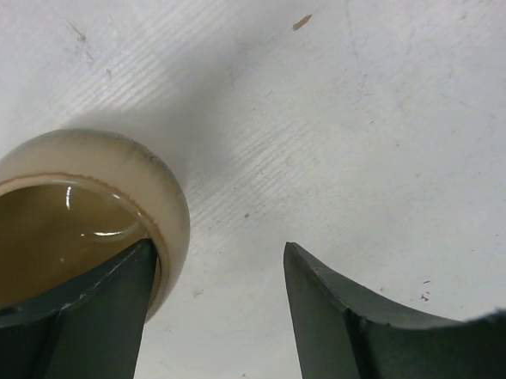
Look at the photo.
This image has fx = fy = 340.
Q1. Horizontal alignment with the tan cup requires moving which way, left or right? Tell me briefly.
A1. That's left.

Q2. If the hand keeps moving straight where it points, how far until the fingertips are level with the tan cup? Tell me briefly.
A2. 5.4 cm forward.

